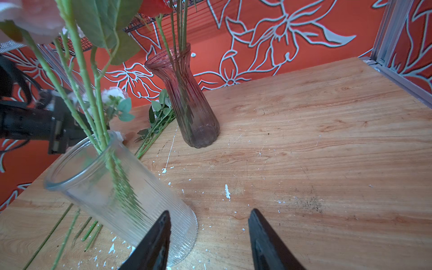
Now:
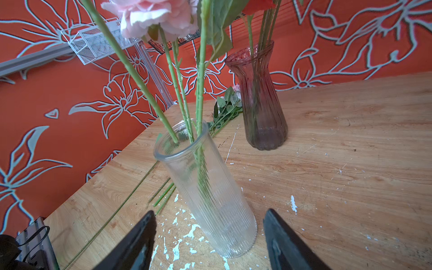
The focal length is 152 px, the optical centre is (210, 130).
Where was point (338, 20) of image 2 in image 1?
[246, 27]
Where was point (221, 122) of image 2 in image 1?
[159, 126]
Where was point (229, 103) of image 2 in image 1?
[165, 106]
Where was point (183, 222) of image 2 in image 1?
[122, 246]
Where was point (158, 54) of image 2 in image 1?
[72, 56]
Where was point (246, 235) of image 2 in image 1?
[185, 237]
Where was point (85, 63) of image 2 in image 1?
out of view
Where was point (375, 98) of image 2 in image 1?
[279, 90]
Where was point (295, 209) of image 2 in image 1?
[228, 196]
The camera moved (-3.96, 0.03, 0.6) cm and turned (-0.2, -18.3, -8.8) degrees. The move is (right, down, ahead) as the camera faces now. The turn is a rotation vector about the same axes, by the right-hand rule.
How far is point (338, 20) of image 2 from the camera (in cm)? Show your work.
Same point in image 1: (246, 27)
Lens distortion: small, but non-square pixels can throw off triangulation
Depth ~ 41.6 cm
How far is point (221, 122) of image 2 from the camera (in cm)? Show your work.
Same point in image 1: (159, 126)
Lens distortion: small
Corrected for the turn = (159, 126) rotated by (0.2, 18.3, 8.8) degrees = (210, 122)
Disparity in x = 210 - 221 = -11 px
Pixels from centre = 210 - 210 = 0 px
Depth = (focal length * move right - pixels from centre * move ahead) / disparity = (152 * (-3.96) - 0 * 0.6) / (-11) = (-601.92 - 0) / (-11) = -601.92 / (-11) = 54.7 cm
